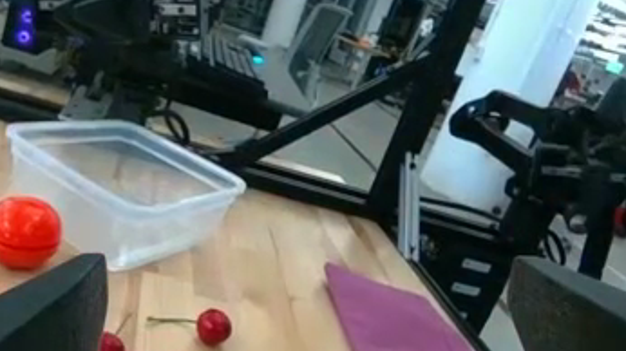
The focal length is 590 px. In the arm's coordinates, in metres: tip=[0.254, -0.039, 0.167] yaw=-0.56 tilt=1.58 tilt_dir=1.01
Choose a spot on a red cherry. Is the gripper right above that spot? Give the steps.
Red cherry: at (214, 328)
Where the gripper would land: below the image
Error right in the image ~ 0.020 m
Error up in the image ~ 0.265 m
Image right, in the arm's axes = (cos(yaw), sin(yaw)) = (cos(-0.56), sin(-0.56)) = (0.847, -0.531)
Image up, in the arm's axes = (-sin(yaw), cos(yaw)) = (0.531, 0.847)
Move = error right * image right + error up * image up = 0.020 * (0.847, -0.531) + 0.265 * (0.531, 0.847) = (0.158, 0.214) m
Goal = tip + move = (0.254, -0.039) + (0.158, 0.214) = (0.412, 0.175) m
Distance to move = sqrt(0.158**2 + 0.214**2) = 0.266 m
Lined up (within 0.02 m)? 0.266 >= 0.02, so no
